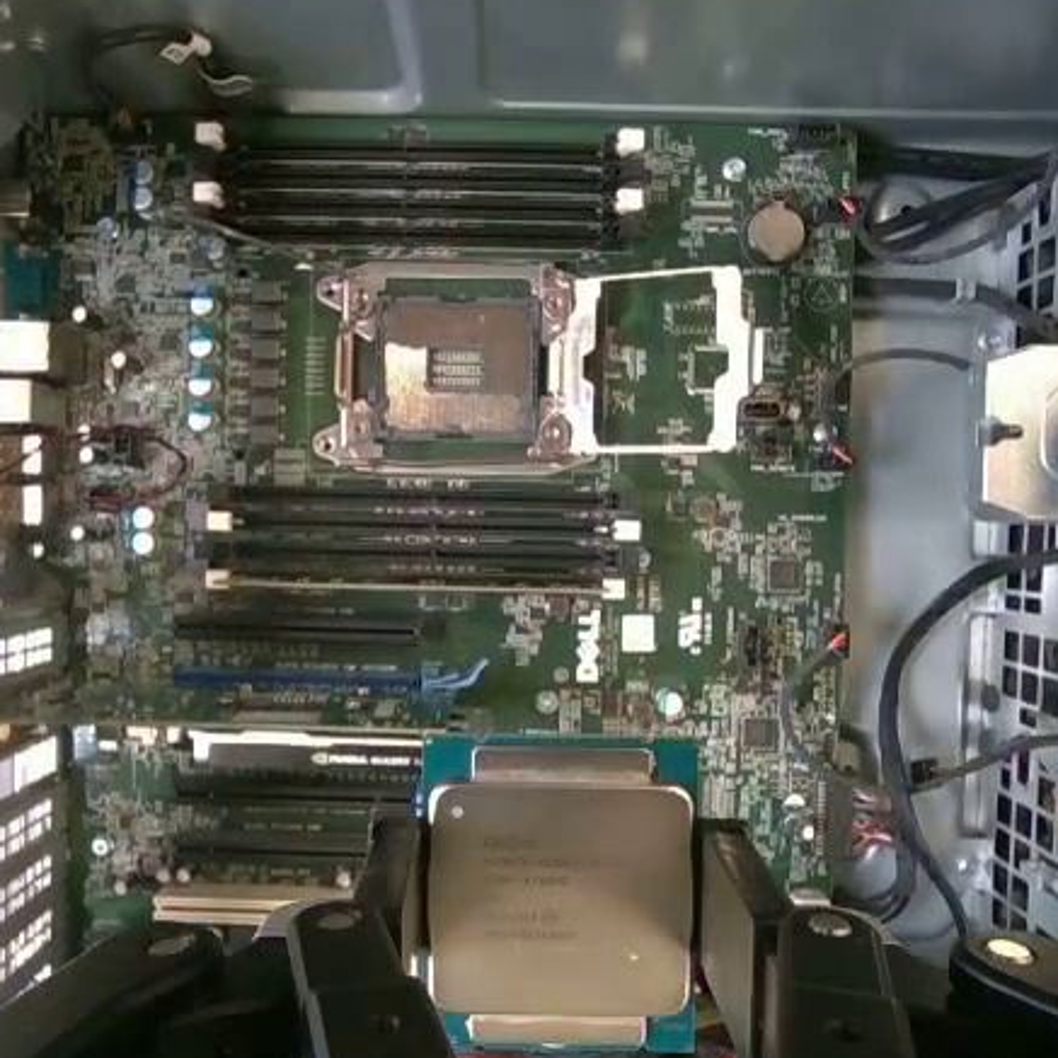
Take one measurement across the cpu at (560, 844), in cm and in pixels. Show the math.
Physical span ≈ 5.0 cm
Endpoints: (560, 737), (560, 1044)
Span in the image = 1044 − 737 = 307 px
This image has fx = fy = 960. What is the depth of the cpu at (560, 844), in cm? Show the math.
Depth = focal length × physical span / span in the image = 960 × 5.0 / 307 = 15.6 cm
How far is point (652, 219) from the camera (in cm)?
34.8
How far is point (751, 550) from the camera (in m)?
0.352
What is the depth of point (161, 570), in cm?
35.2
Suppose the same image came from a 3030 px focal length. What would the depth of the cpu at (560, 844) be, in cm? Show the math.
Depth = focal length × physical span / span in the image = 3030 × 5.0 / 307 = 49.3 cm
